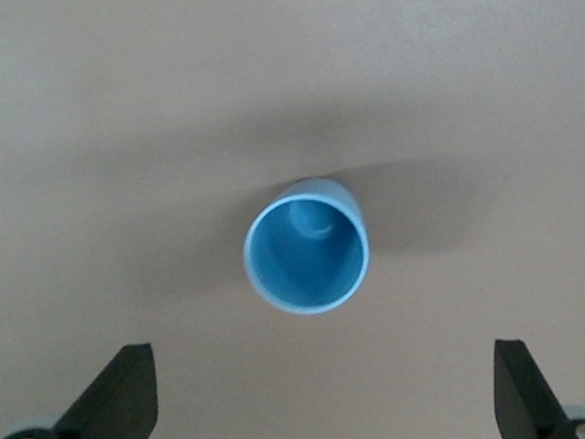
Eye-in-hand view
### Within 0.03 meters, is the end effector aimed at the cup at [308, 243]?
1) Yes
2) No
2)

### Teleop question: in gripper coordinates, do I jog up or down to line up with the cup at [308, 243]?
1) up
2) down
2)

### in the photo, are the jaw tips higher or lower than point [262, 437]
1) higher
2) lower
1)

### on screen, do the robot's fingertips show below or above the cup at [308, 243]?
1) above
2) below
2)

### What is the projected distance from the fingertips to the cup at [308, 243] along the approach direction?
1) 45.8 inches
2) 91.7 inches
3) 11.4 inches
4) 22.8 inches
3)

